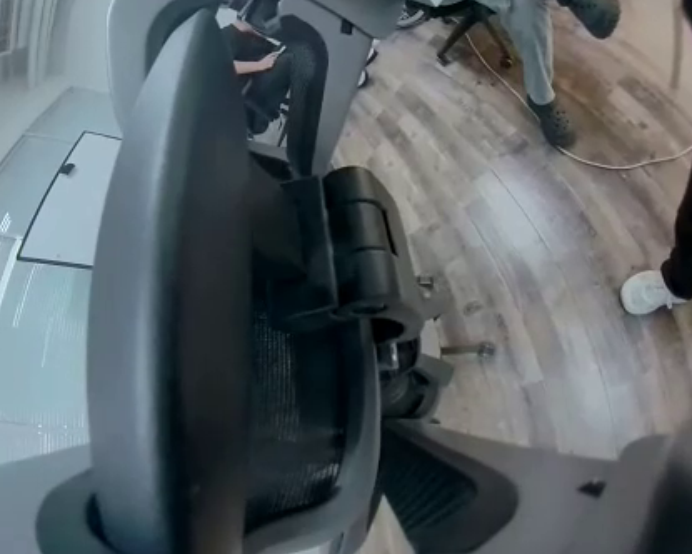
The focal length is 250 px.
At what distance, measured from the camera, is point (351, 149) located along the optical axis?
65.06 inches

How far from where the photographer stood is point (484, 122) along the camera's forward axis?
3.405 feet

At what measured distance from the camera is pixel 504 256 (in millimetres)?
941

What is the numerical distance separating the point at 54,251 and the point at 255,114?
1.678 meters

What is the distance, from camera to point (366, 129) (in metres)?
1.574

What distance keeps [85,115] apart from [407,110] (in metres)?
2.718

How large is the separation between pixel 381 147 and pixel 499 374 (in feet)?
4.308

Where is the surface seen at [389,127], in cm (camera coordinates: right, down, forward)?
(28.8, -88.6, 143.9)

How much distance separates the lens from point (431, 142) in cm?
123.3

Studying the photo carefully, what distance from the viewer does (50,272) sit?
0.801m

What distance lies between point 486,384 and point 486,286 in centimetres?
37.2

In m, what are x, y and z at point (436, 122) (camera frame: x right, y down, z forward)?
(0.487, -0.783, 1.219)

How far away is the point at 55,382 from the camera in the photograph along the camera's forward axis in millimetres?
628

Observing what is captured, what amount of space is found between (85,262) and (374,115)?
6.087ft

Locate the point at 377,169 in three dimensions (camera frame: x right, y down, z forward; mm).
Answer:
(200, -628, 1464)

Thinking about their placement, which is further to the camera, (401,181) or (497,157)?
(401,181)

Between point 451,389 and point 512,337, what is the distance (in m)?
0.316

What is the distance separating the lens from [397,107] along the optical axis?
1.411 metres

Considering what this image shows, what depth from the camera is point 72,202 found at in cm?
82.2
